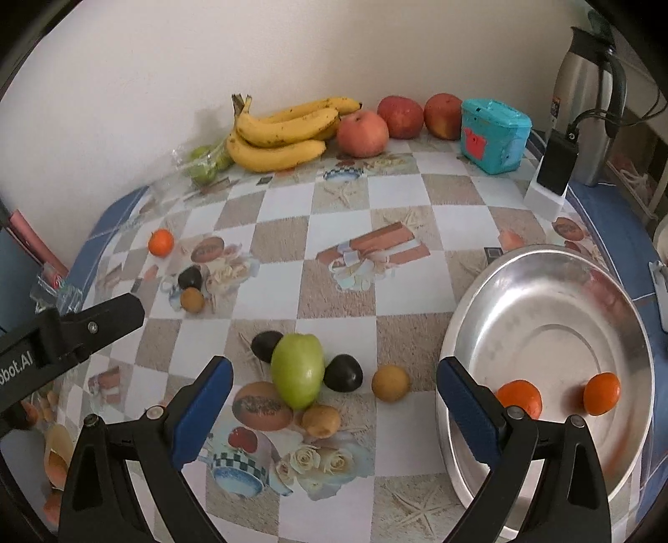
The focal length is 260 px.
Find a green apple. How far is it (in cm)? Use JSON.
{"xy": [297, 359], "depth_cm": 15.6}
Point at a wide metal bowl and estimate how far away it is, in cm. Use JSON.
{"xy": [546, 317], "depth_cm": 16.2}
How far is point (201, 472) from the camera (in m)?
0.151
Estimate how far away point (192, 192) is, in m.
0.383
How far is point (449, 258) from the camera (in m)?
0.213
